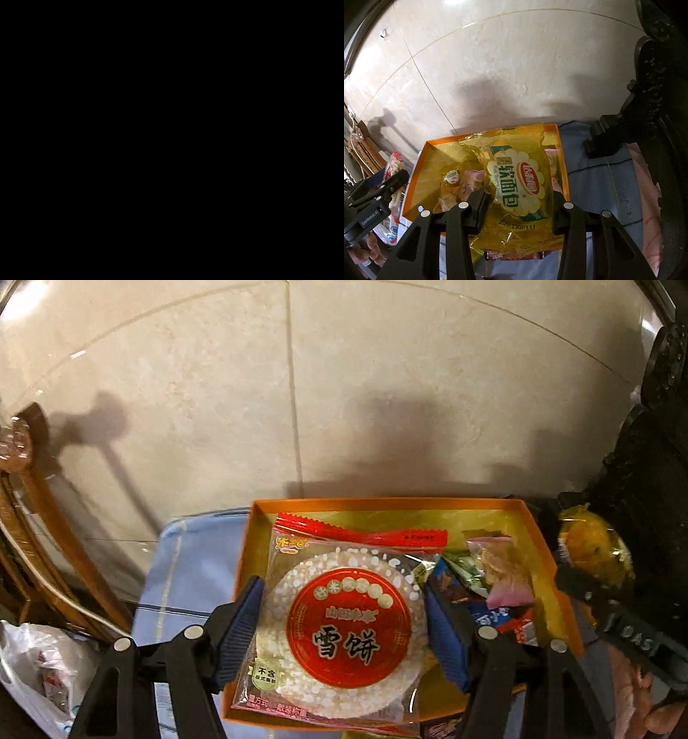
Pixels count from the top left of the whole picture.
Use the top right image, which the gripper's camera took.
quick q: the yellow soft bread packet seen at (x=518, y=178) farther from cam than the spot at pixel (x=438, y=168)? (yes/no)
No

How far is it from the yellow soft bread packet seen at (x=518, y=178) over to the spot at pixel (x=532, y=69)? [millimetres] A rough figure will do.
226 mm

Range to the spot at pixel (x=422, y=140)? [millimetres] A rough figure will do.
444 mm

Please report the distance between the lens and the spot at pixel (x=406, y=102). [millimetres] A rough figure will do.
297 mm

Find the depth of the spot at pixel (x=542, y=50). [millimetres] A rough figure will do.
197 mm

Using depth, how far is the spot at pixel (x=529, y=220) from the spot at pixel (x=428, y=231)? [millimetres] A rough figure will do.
65 mm

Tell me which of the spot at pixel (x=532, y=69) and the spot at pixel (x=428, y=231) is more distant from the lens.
The spot at pixel (x=532, y=69)

